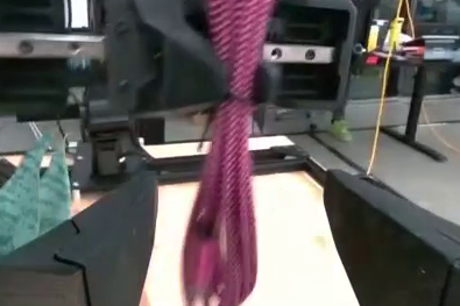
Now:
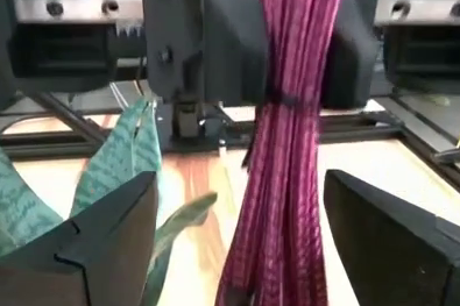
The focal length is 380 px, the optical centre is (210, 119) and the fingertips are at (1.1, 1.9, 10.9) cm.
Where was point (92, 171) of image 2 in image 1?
[0, 203]
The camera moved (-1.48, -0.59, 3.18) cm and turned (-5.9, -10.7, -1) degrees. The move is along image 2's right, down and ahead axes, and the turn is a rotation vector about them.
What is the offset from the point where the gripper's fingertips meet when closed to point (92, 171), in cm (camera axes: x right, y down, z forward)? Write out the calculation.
Same point in image 1: (0, 203)
Lens distortion: small
Without the rotation = (0, 203) rotated by (5.9, 10.7, 1) degrees = (86, 155)
Disparity in y = 155 − 171 = -16 px
Pixels from centre = 155 − 119 = 36 px
Depth = (focal length × move down − pixels from centre × move ahead) ÷ disparity = (380 × (-0.59) − 36 × 3.18) ÷ (-16) = (-224.2 − 114.48) ÷ (-16) = -338.68 ÷ (-16) = 21.2 cm
Right of the camera = (x − centre x) × depth ÷ focal length = (92 − 210) × 21.2 ÷ 380 = -6.6 cm
Down from the camera = (y − centre y) × depth ÷ focal length = (171 − 119) × 21.2 ÷ 380 = 2.9 cm
Offset = (right, down, depth) − fingertips = (-6.6, 2.9, 21.2) − (1.1, 1.9, 10.9) = (-7.7, 1.0, 10.3) cm
Would the fingertips close on that exact spot? no
